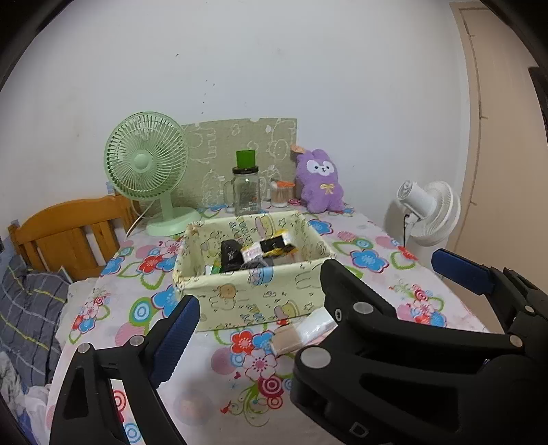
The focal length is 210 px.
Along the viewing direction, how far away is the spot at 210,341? Relative to the camera, the spot at 210,341 sits at a depth of 24.4 centimetres.
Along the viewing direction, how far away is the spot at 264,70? Relative to the camera, the spot at 264,70 sits at a depth of 50.1 centimetres.
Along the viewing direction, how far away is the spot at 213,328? Relative to the camera, the spot at 213,328 sits at a depth of 25.1 centimetres.
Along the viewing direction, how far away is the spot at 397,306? Relative to the camera, the spot at 397,306 sits at a depth of 28.1 centimetres.
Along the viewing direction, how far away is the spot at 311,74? Relative to the camera, the spot at 311,74 sits at a depth of 53.2 centimetres.
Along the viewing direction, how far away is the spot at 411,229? Relative to the camera, the spot at 411,229 sits at a depth of 72.4 centimetres.
